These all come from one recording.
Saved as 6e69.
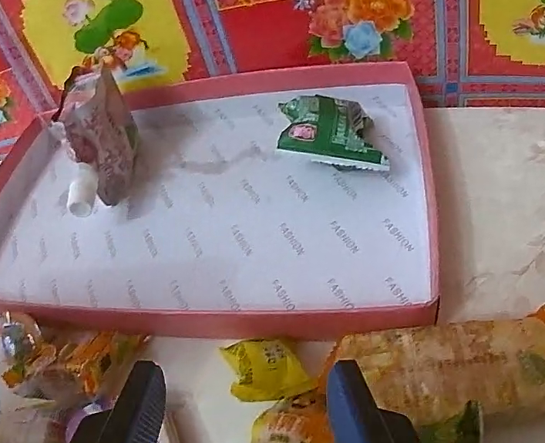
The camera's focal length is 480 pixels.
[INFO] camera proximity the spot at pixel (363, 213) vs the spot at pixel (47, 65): The spot at pixel (363, 213).
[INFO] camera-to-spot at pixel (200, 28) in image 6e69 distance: 27.7 centimeters.
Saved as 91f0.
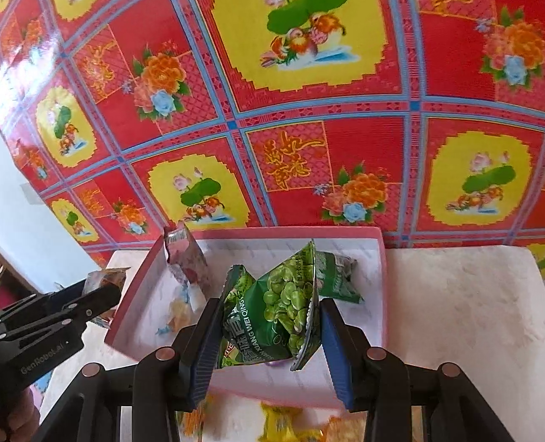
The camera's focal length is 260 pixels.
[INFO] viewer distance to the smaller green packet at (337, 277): 20.7 centimeters.
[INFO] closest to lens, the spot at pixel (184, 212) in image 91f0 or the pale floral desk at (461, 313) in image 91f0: The pale floral desk at (461, 313) in image 91f0.
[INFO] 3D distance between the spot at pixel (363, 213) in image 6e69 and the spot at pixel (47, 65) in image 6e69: 24.3 centimeters.
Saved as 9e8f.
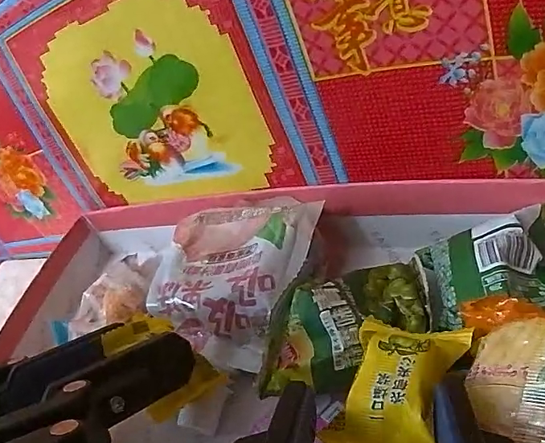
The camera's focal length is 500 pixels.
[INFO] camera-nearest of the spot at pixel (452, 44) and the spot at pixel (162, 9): The spot at pixel (452, 44).
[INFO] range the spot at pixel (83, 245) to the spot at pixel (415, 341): 22.2 centimeters.
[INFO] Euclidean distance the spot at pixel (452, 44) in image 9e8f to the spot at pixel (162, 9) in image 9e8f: 10.7 centimeters.
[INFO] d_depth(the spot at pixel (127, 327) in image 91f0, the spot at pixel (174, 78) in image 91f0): 7.4 centimeters.
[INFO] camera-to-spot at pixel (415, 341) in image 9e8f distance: 11.9 centimeters.
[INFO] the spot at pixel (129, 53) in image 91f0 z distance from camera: 16.4 centimeters.
